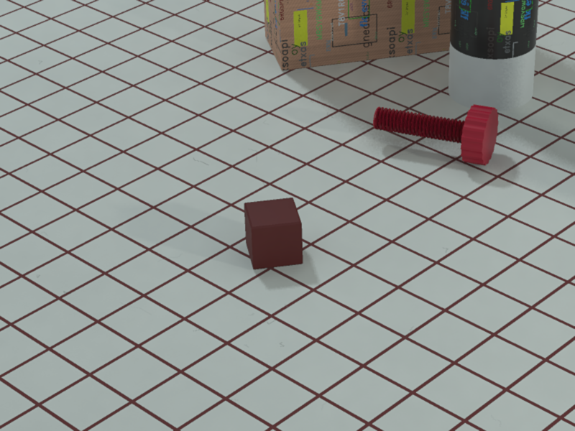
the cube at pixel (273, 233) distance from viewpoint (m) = 0.91
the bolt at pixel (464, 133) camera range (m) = 1.00
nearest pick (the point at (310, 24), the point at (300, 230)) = point at (300, 230)
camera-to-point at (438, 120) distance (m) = 1.02
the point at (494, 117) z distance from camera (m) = 1.02
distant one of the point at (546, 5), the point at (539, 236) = point at (546, 5)
